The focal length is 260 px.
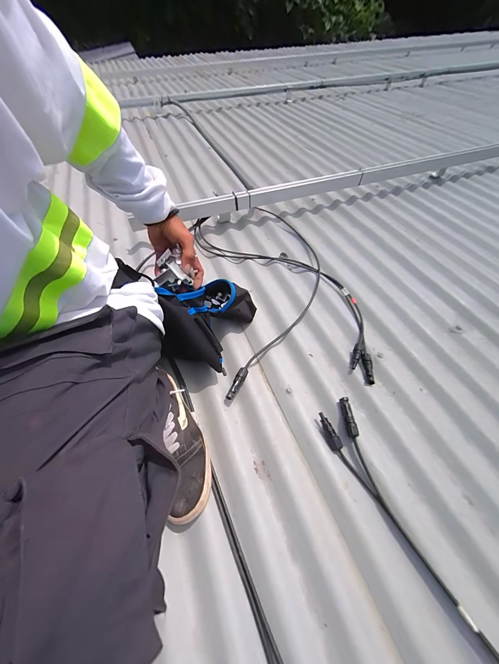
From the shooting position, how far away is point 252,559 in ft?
1.237

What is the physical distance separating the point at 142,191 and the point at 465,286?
32.92 inches

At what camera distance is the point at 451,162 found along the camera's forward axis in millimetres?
1051

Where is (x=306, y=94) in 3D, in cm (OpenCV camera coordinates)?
(42.3, -177.0, 191.5)

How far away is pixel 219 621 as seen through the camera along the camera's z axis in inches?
13.59

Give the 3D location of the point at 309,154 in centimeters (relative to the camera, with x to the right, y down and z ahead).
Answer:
(30.6, -90.5, 131.1)

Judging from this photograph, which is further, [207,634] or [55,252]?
[207,634]

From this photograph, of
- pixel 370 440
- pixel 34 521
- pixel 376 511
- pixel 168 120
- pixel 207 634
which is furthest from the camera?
pixel 168 120

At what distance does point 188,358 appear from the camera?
0.549 metres

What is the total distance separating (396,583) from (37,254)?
23.24 inches

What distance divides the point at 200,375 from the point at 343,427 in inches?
12.00

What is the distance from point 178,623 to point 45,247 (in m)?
0.482

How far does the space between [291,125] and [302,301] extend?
145.4 centimetres

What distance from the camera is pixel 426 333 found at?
0.633 metres

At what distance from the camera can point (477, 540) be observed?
0.390 meters

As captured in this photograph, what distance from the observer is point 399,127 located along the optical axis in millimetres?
1658

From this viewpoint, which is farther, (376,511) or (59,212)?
(376,511)

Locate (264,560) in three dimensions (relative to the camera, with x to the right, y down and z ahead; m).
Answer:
(0.022, 0.335, 0.376)

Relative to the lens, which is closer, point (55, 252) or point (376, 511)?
point (55, 252)

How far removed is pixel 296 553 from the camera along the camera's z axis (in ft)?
1.257

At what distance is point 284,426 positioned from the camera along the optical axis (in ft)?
1.628

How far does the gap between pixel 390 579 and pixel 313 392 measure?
11.43 inches

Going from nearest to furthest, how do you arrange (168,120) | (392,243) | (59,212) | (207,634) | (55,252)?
1. (55,252)
2. (59,212)
3. (207,634)
4. (392,243)
5. (168,120)
